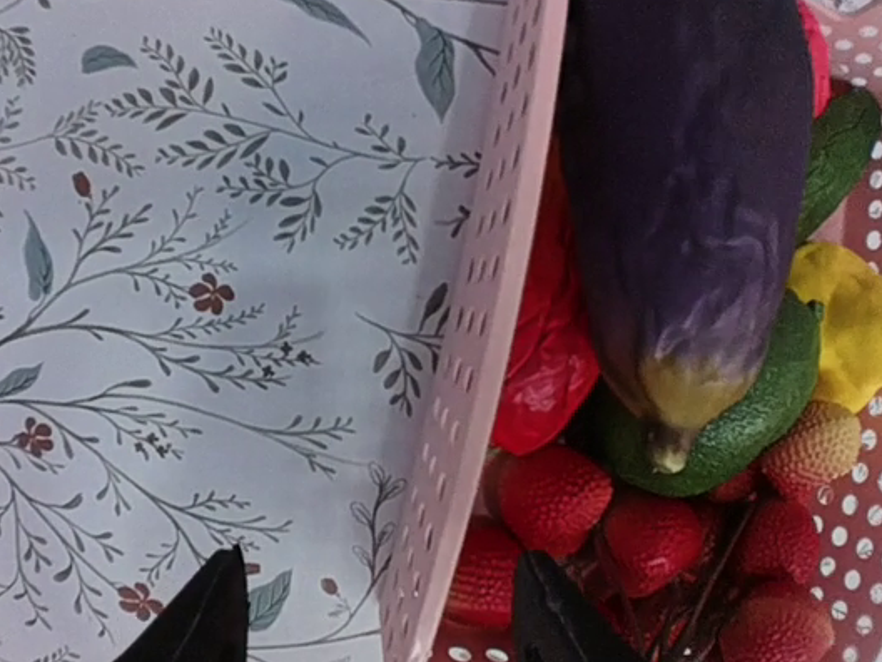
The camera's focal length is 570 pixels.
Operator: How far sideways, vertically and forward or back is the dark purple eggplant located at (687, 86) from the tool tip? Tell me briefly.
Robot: The fingertips need to go 6.5 cm right, 8.1 cm up and 5.0 cm forward.
